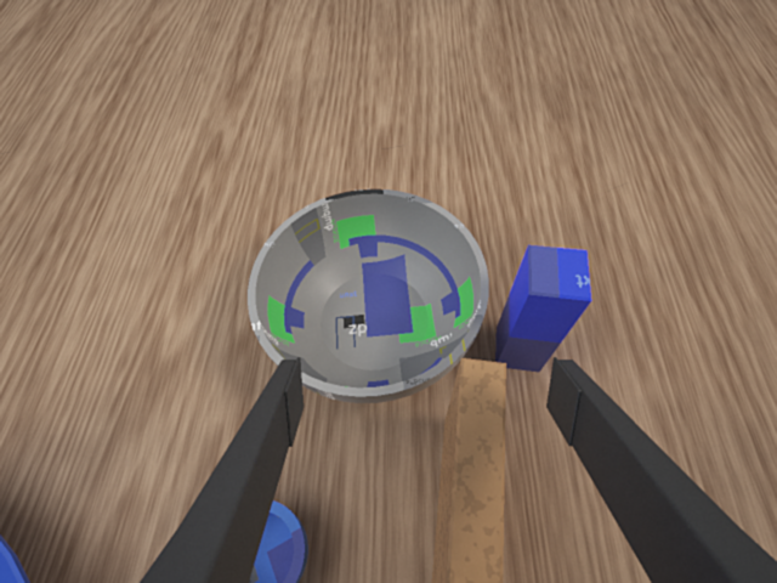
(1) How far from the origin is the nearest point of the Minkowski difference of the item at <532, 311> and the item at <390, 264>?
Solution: 0.4 in
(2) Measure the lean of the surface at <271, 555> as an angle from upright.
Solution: 90°
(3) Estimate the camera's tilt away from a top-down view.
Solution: 30°
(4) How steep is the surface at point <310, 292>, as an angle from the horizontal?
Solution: 43°
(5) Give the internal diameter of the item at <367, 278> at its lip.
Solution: 3.6 in
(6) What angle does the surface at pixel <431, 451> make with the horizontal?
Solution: 0°
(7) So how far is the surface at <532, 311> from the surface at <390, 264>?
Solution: 3.5 in
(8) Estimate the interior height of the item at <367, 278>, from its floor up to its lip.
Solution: 1.5 in
